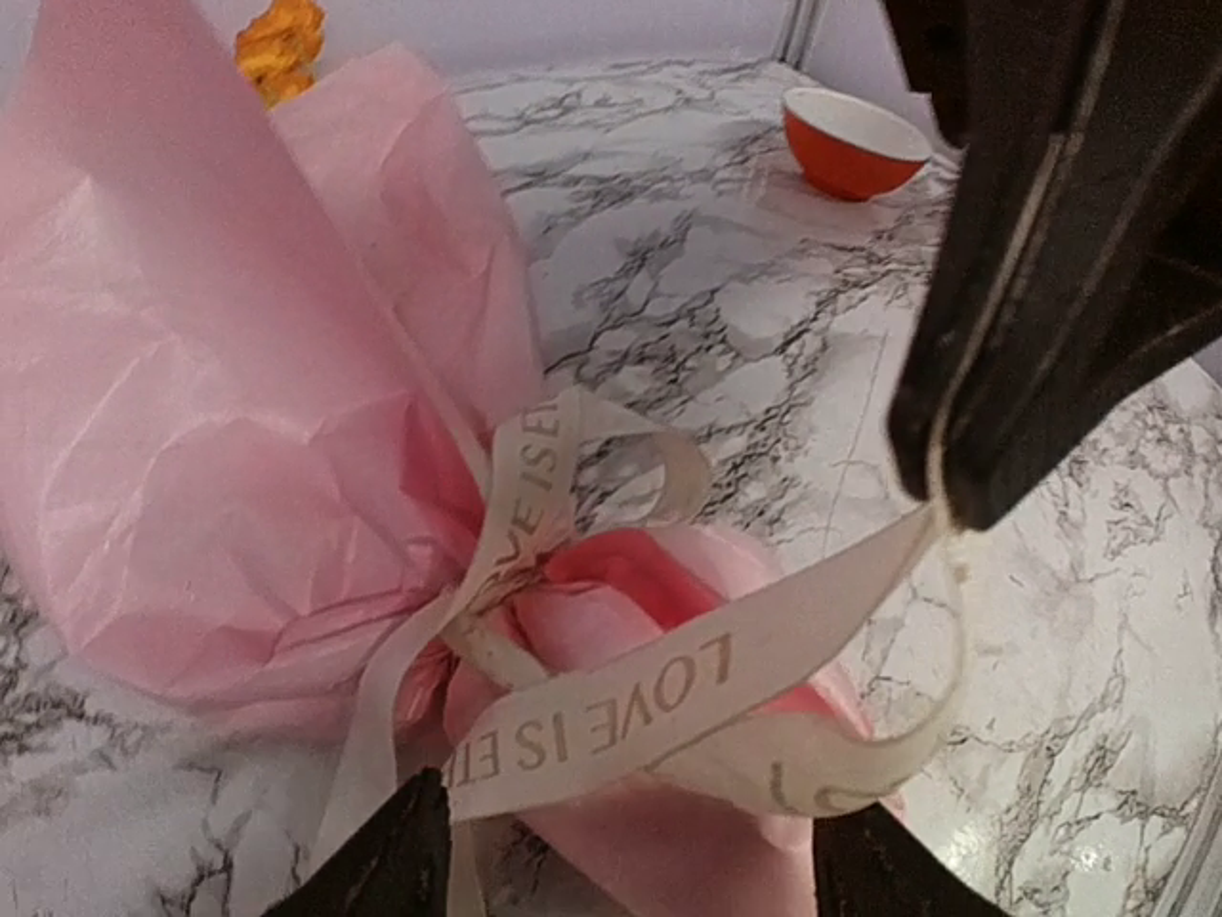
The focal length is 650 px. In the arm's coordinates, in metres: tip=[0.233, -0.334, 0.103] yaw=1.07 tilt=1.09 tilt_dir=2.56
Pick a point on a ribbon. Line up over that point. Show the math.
Ribbon: at (783, 763)
Where the gripper would land: (603, 828)
Gap right in the picture ≈ 0.018 m
Gap up in the picture ≈ 0.003 m
Picture right, in the arm's axes = (cos(yaw), sin(yaw)) = (cos(1.07), sin(1.07)) = (0.480, 0.877)
Picture up, in the arm's axes = (-sin(yaw), cos(yaw)) = (-0.877, 0.480)
Move = gap right · picture right + gap up · picture up = 0.018 · (0.480, 0.877) + 0.003 · (-0.877, 0.480) = (0.006, 0.017) m
Target = tip + move = (0.233, -0.334) + (0.006, 0.017) = (0.239, -0.317) m
Distance to move = √(0.006² + 0.017²) = 0.018 m
Lined up to begin with (within 0.02 m)? 0.018 < 0.02, so yes
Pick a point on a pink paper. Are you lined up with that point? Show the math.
Pink paper: at (235, 297)
Where the gripper would land: (603, 828)
Gap right in the picture ≈ -0.108 m
Gap up in the picture ≈ 0.116 m
Picture right, in the arm's axes = (cos(yaw), sin(yaw)) = (cos(1.07), sin(1.07)) = (0.480, 0.877)
Picture up, in the arm's axes = (-sin(yaw), cos(yaw)) = (-0.877, 0.480)
Move = gap right · picture right + gap up · picture up = -0.108 · (0.480, 0.877) + 0.116 · (-0.877, 0.480) = (-0.154, -0.039) m
Target = tip + move = (0.233, -0.334) + (-0.154, -0.039) = (0.079, -0.373) m
Distance to move = √((-0.154)² + (-0.039)²) = 0.159 m
Lined up (within 0.02 m)? 0.159 ≥ 0.02, so no
